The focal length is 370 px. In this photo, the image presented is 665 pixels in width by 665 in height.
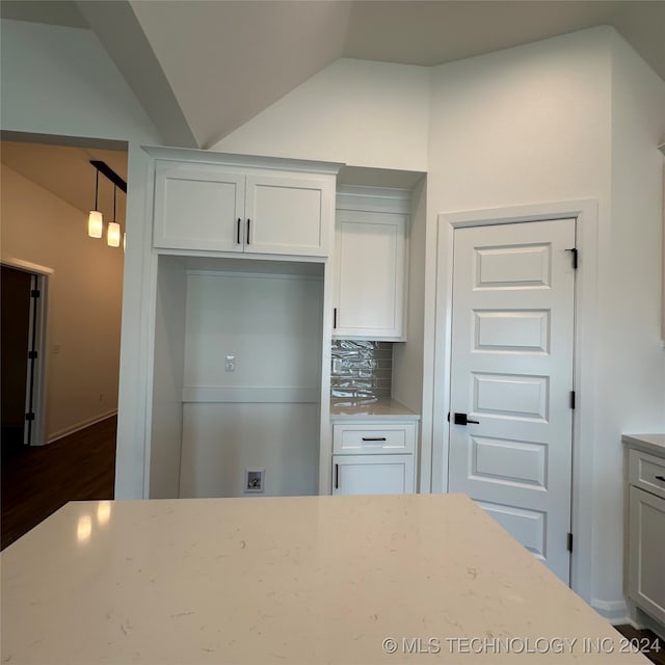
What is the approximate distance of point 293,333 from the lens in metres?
2.57

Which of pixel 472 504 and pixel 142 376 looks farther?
pixel 142 376

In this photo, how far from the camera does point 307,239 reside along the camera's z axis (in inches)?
80.5

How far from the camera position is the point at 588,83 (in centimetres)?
192

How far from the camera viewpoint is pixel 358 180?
232 cm

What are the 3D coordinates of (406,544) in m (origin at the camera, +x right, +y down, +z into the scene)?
(0.16, 0.46, 0.79)

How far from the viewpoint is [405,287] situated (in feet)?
8.11

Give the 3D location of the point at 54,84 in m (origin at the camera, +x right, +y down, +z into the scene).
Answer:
(-1.44, -1.28, 1.90)

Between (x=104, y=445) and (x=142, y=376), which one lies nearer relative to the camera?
(x=142, y=376)

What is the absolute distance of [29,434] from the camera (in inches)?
172

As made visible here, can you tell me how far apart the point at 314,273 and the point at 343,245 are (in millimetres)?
273

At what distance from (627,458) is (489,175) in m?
1.65

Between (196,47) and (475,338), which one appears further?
(475,338)

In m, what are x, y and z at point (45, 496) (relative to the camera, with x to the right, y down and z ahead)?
(-2.38, 1.35, 3.04)

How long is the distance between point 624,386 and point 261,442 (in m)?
2.14

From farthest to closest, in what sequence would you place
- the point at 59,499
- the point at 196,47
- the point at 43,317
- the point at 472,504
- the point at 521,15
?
the point at 43,317
the point at 59,499
the point at 521,15
the point at 196,47
the point at 472,504

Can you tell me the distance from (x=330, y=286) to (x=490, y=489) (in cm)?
144

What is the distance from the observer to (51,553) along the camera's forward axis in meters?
0.73

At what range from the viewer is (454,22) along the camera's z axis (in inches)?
74.9

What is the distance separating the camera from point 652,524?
1.71 metres

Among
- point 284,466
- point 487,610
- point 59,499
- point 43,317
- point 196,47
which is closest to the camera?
point 487,610

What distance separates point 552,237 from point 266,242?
1528mm

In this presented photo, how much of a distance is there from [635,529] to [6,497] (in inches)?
169
